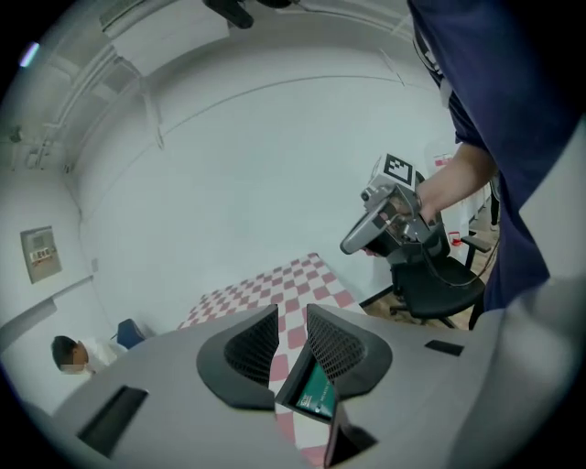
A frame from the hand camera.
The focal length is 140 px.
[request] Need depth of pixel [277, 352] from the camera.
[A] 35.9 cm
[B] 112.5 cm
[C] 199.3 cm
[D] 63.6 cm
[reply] [A]
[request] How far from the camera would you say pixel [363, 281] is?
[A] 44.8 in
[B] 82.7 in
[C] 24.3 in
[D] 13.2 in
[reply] [A]
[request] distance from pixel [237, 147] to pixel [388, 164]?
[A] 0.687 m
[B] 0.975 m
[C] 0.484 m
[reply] [B]
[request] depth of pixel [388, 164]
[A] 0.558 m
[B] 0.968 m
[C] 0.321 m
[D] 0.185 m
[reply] [D]
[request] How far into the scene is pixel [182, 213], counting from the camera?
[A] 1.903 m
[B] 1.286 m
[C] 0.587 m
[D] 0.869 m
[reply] [D]
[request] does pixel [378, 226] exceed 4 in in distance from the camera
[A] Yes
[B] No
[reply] [A]
